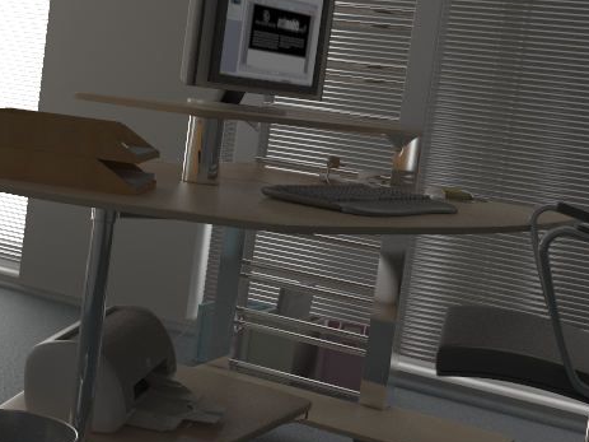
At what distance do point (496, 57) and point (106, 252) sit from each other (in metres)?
2.25

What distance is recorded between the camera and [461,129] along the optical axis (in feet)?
12.8

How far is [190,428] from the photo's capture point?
85.9 inches

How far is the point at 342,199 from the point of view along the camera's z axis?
221cm

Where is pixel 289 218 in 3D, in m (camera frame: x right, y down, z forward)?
(-0.01, 0.00, 1.94)

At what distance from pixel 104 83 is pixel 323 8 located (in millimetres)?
1727

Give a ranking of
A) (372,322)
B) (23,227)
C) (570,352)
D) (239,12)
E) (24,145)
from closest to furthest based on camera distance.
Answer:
1. (24,145)
2. (570,352)
3. (239,12)
4. (372,322)
5. (23,227)

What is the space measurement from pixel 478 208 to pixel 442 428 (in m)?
0.63

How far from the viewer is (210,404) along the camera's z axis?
2304mm

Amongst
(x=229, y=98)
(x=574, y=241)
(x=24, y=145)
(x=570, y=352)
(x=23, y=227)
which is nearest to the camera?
(x=24, y=145)

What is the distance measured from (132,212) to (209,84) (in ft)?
2.64

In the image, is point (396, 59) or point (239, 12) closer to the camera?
point (239, 12)

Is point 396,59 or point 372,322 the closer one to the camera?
point 372,322

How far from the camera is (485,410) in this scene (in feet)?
12.5

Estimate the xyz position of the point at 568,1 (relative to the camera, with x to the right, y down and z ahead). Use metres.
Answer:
(0.88, -0.71, 3.76)

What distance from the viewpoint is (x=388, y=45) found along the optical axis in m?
4.00

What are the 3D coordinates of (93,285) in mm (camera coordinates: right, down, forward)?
(-348, 113, 1934)

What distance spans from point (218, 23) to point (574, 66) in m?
1.62

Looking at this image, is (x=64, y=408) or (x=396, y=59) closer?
(x=64, y=408)

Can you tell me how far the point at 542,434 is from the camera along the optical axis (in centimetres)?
362

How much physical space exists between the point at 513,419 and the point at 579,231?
6.34 feet

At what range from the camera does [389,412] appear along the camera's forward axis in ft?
10.1

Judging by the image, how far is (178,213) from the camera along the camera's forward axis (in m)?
1.83
